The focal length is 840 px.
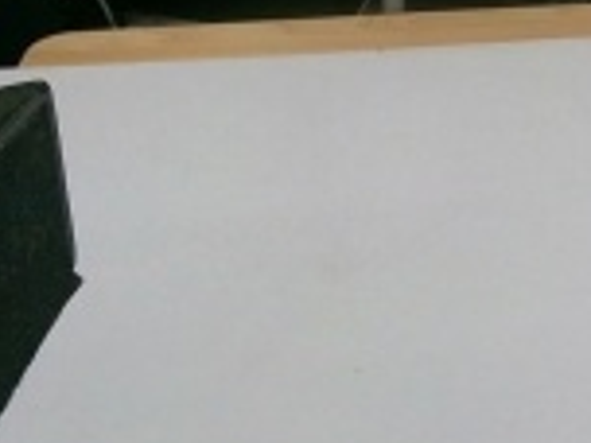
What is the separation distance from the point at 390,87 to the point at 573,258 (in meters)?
0.145

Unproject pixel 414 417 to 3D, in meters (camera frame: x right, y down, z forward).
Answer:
(0.032, 0.051, 0.224)

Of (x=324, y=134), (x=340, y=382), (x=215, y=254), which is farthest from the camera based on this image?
(x=324, y=134)

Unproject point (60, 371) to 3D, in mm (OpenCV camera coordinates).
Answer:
(-65, 41, 246)

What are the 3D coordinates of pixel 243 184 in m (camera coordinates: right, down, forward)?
(-0.019, -0.015, 0.325)

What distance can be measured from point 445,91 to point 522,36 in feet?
0.331

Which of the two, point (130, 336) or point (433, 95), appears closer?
point (130, 336)

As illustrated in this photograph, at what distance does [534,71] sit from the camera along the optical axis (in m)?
0.399

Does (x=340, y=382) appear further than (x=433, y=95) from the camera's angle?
No

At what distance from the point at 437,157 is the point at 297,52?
14.5cm

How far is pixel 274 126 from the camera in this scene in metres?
0.365

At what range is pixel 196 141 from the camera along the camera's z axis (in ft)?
1.171

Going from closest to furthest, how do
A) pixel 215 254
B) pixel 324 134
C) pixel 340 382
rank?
pixel 340 382, pixel 215 254, pixel 324 134

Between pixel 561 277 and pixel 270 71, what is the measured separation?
0.196 metres

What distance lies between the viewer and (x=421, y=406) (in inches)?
8.96

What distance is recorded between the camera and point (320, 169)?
13.14 inches

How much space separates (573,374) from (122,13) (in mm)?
1816

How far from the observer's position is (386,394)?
0.232 metres

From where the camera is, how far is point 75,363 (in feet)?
0.816

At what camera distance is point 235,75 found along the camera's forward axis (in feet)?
1.347

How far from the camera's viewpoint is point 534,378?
23.3cm

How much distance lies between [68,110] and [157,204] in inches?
3.76
